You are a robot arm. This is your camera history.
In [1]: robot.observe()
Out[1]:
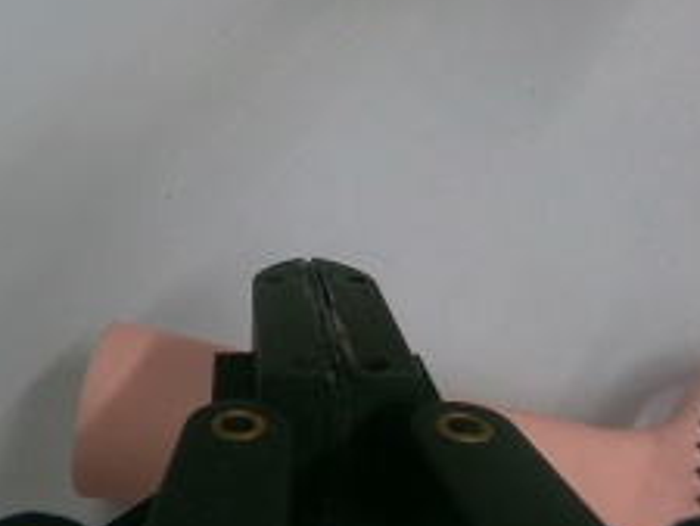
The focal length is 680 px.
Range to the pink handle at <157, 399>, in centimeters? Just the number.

9.4

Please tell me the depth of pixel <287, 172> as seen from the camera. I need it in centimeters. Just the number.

16.0

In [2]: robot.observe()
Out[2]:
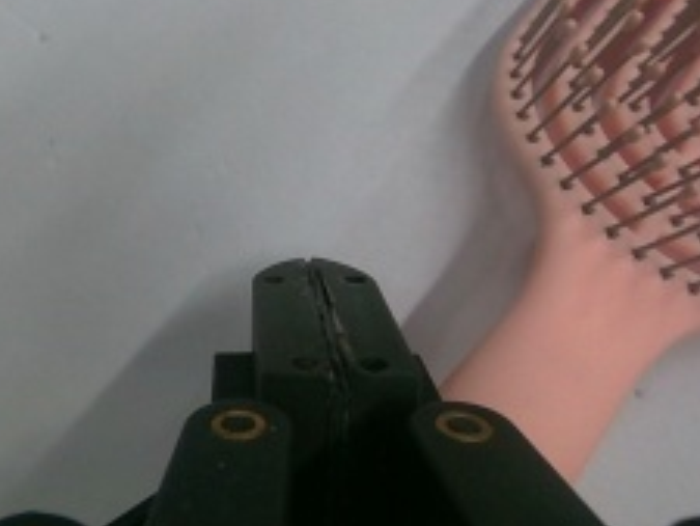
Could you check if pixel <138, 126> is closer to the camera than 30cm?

yes

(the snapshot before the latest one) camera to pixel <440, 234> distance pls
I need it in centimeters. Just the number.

16.2

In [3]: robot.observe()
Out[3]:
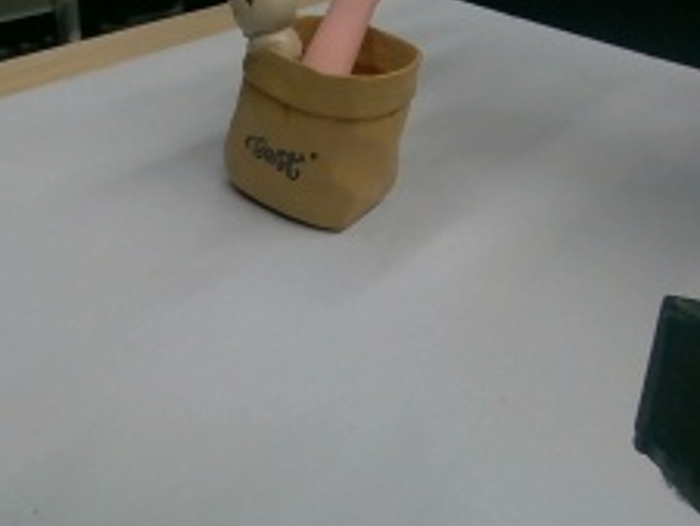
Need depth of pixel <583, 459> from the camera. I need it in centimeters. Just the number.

24.4

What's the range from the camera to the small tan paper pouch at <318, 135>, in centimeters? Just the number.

29.3

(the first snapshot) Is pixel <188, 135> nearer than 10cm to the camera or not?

no

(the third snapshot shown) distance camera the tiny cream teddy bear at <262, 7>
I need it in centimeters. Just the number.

28.1

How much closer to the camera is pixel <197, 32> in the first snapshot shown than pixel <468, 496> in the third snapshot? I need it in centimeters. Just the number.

5.1

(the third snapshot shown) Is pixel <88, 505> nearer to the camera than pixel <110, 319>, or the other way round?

pixel <88, 505>

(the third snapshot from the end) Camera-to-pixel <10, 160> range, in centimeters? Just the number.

14.7

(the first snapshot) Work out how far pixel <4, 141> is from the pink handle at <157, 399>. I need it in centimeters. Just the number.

9.0

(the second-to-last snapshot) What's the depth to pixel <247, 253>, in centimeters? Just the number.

12.2

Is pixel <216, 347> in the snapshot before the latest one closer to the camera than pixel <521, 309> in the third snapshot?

yes

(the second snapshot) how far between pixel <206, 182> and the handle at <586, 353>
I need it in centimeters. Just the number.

7.0

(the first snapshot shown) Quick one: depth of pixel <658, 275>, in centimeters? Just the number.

17.0

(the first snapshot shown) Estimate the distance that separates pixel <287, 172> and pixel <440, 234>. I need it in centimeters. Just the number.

3.8

